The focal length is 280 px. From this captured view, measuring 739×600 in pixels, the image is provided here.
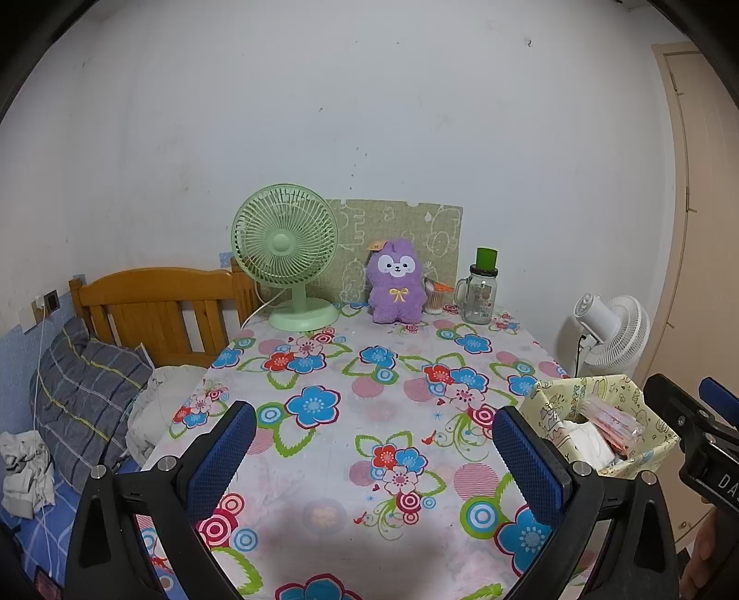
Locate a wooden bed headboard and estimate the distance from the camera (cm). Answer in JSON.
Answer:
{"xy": [157, 305], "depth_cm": 74.3}

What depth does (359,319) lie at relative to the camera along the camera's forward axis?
69.5 cm

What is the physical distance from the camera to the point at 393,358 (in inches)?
20.93

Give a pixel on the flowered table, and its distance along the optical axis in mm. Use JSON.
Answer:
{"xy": [370, 416], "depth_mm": 396}

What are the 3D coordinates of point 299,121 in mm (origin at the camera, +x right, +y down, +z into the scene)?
(-189, -523, 585)

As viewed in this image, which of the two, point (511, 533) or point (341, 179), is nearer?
point (511, 533)

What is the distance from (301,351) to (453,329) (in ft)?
1.149

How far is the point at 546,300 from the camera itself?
81.3 cm

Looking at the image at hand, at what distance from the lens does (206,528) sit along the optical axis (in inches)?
8.07

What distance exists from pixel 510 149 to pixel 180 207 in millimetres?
967

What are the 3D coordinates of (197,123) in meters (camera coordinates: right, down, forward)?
(-0.504, -0.574, 0.550)

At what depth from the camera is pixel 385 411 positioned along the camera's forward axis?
40.5 centimetres

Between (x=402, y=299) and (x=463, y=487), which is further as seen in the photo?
(x=402, y=299)

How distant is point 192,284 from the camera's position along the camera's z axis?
72.1 cm

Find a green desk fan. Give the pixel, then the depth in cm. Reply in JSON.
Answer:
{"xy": [289, 254], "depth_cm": 51.4}

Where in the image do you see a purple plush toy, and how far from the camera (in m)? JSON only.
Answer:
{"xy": [396, 287], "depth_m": 0.657}

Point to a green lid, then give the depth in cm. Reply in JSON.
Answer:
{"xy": [486, 259], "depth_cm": 62.7}

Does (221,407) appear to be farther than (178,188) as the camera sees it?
No

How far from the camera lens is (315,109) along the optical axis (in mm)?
572

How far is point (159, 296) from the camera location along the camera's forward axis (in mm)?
730

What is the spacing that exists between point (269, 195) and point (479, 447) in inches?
21.37

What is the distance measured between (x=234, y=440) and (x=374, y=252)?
65.4cm
